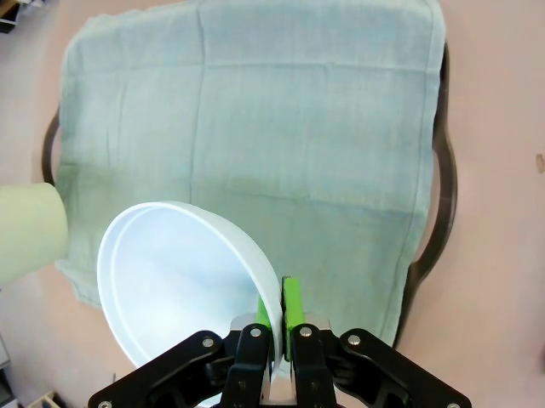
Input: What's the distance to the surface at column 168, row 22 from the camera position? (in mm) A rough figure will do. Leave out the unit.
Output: 235
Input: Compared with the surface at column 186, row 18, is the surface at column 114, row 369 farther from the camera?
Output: yes
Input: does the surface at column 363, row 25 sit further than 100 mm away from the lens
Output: yes
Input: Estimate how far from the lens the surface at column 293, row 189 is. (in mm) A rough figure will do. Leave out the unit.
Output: 240
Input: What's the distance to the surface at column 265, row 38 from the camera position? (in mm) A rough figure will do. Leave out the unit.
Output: 220
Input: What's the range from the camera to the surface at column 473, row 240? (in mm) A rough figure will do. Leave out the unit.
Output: 210
